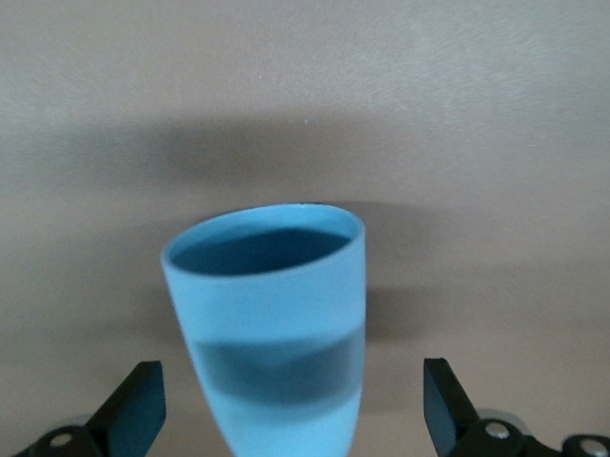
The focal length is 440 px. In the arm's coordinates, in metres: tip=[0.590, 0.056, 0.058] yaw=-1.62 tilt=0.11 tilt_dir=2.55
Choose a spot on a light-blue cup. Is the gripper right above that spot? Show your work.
Light-blue cup: pixel (266, 280)
Where the gripper would land: (294, 369)
Offset right in the picture: about -0.007 m
Offset up in the picture: about 0.040 m
Picture right, in the arm's axes = (cos(yaw), sin(yaw)) = (cos(-1.62), sin(-1.62)) = (-0.049, -0.999)
Picture up, in the arm's axes = (-sin(yaw), cos(yaw)) = (0.999, -0.049)
Move = offset right * picture right + offset up * picture up = -0.007 * (-0.049, -0.999) + 0.040 * (0.999, -0.049) = (0.040, 0.005) m
Target = tip + move = (0.590, 0.056) + (0.040, 0.005) = (0.630, 0.061) m
Length of the move = sqrt(0.040^2 + 0.005^2) = 0.040 m
Lined up (within 0.02 m)? 0.040 >= 0.02, so no
